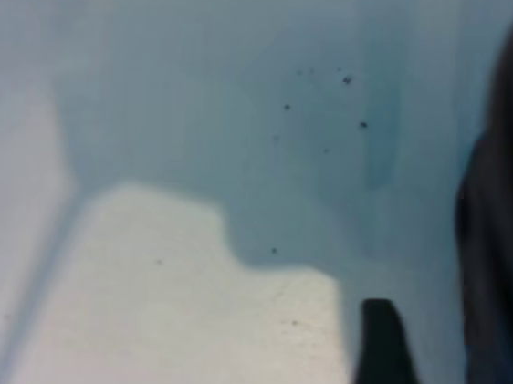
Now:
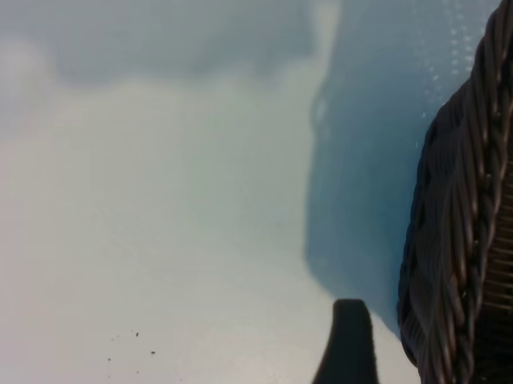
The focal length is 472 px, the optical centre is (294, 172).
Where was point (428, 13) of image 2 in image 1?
out of view
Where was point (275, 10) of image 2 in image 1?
out of view
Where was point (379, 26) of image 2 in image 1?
out of view
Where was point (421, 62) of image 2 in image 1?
out of view
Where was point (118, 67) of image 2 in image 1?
out of view
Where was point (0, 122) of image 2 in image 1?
out of view
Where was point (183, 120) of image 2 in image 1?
out of view
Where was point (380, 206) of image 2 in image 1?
out of view
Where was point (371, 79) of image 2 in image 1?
out of view
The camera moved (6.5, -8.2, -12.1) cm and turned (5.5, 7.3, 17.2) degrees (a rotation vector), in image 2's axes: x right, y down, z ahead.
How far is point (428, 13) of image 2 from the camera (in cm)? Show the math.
In image 1: out of view, so can't triangulate
Depth ≈ 29.1 cm
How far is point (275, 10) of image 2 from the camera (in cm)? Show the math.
In image 1: out of view, so can't triangulate
Depth ≈ 26.8 cm
